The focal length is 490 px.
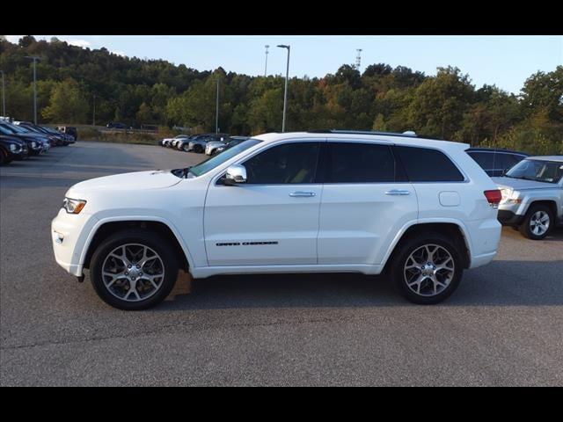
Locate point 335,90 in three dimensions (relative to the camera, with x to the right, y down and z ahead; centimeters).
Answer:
(827, -1837, 7425)

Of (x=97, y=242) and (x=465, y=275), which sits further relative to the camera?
(x=465, y=275)

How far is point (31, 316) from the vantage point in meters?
4.59

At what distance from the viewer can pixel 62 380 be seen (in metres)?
3.48

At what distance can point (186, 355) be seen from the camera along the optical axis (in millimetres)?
3928

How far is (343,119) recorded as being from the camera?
6844 centimetres

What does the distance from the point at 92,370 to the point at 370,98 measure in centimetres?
7652

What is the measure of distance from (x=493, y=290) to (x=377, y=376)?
2876 mm

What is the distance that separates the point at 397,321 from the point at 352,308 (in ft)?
1.68

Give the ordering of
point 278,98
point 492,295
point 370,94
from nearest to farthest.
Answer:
1. point 492,295
2. point 278,98
3. point 370,94

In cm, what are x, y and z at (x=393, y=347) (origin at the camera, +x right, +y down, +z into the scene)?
(96, 118, 418)

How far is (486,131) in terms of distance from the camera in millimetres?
52500

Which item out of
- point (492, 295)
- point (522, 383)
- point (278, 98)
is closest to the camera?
point (522, 383)

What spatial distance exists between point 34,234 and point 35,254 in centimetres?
144

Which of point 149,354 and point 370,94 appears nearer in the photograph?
point 149,354

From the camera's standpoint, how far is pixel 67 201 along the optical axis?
193 inches

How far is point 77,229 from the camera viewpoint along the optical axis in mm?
4734

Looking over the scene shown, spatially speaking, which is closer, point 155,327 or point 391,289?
point 155,327

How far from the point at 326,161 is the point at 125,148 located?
41.0 metres

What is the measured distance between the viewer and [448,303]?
17.6 feet

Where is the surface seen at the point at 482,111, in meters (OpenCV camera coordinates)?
(21.84, -10.85, 52.75)

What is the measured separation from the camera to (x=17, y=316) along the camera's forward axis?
4.58 m

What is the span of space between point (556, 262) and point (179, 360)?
6.23 m
